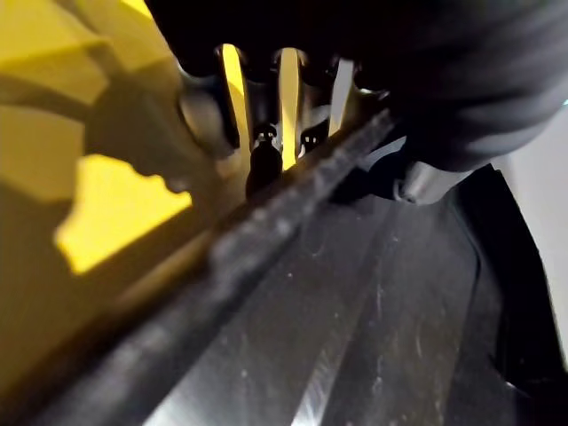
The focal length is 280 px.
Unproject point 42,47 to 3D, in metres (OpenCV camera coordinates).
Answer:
(-0.075, -0.056, 0.082)

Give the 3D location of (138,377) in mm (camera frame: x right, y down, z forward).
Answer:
(-34, 33, 62)

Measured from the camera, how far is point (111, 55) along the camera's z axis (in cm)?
9.5

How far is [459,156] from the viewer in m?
0.061

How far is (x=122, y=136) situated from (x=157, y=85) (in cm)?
2.3

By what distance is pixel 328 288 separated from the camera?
0.433ft

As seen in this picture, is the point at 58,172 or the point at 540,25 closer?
the point at 540,25

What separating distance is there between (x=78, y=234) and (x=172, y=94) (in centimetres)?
6.3

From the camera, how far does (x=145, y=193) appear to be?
0.100 m

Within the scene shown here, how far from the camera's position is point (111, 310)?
0.236 feet

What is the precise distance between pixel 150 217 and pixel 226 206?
2.6 cm

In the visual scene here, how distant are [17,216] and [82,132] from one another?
0.121 feet

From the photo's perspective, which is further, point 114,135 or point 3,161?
point 114,135

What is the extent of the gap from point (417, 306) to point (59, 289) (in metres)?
0.185

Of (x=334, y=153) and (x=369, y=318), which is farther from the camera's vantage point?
(x=369, y=318)

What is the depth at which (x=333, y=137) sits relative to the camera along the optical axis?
0.074 m

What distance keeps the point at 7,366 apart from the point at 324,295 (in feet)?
0.345

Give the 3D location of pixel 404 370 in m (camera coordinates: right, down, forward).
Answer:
(0.065, 0.079, 0.157)

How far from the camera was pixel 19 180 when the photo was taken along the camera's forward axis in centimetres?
7.4

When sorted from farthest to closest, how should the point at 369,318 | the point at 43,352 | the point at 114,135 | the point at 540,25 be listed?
the point at 369,318 → the point at 114,135 → the point at 43,352 → the point at 540,25

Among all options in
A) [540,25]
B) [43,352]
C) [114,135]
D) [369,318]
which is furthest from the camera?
[369,318]

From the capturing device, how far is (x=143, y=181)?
102 millimetres

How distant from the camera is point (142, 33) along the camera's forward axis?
4.08 inches
